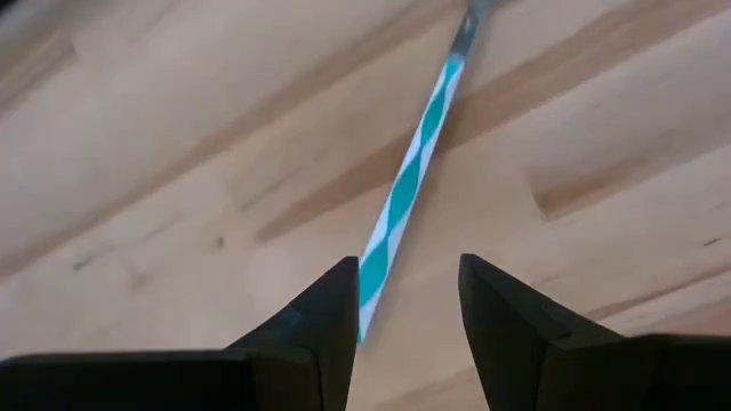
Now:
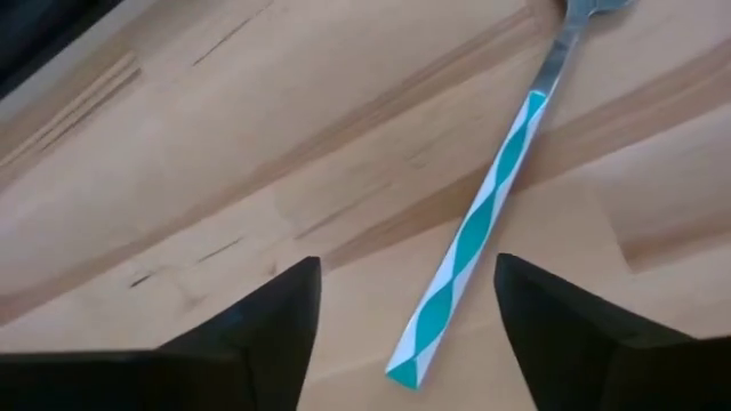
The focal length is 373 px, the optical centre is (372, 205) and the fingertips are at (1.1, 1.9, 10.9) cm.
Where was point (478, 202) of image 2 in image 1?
[405, 164]
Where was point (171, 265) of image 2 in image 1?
[115, 245]
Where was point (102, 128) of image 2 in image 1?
[34, 109]
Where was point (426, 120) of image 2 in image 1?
[354, 90]
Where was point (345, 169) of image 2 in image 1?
[283, 139]
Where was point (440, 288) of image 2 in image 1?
[376, 247]
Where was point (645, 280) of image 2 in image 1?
[558, 226]
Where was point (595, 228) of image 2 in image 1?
[513, 183]
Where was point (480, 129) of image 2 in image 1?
[404, 96]
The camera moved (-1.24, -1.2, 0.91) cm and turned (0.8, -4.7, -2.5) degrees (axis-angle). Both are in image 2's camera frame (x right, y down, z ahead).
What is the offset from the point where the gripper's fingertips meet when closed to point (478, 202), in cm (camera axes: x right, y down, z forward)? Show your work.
Match in image 1: (405, 164)
Lens distortion: small
Corrected for the turn = (405, 164) rotated by (-0.8, 4.7, 2.5) degrees = (438, 171)
Shift in x = 438 - 478 = -40 px
Pixels from centre = 438 - 372 = 66 px
Depth = (focal length * move right - pixels from centre * move ahead) / shift = (373 * (-1.24) - 66 * 0.91) / (-40) = (-462.52 - 60.06) / (-40) = -522.58 / (-40) = 13.1 cm
Right of the camera = (x - centre x) * depth / focal length = (478 - 372) * 13.1 / 373 = 3.7 cm
Down from the camera = (y - centre y) * depth / focal length = (202 - 205) * 13.1 / 373 = -0.1 cm
From the fingertips = (right, down, depth) - fingertips = (3.7, -0.1, 13.1) - (1.1, 1.9, 10.9) = (2.6, -2.0, 2.2) cm
Is that point where the fingertips would close? no
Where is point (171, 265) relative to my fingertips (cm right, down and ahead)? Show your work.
Match in image 1: (115, 245)
Lens distortion: small
Corrected for the turn = (115, 245) rotated by (-0.8, 4.7, 2.5) degrees = (156, 238)
Shift in y = 238 - 265 = -27 px
Pixels from centre = 238 - 205 = 33 px
Depth = (focal length * move down - pixels from centre * move ahead) / shift = (373 * (-1.2) - 33 * 0.91) / (-27) = (-447.6 - 30.03) / (-27) = -477.63 / (-27) = 17.7 cm
Right of the camera = (x - centre x) * depth / focal length = (171 - 372) * 17.7 / 373 = -9.5 cm
Down from the camera = (y - centre y) * depth / focal length = (265 - 205) * 17.7 / 373 = 2.8 cm
From the fingertips = (right, down, depth) - fingertips = (-9.5, 2.8, 17.7) - (1.1, 1.9, 10.9) = (-10.6, 0.9, 6.8) cm
Is that point where the fingertips would close? no
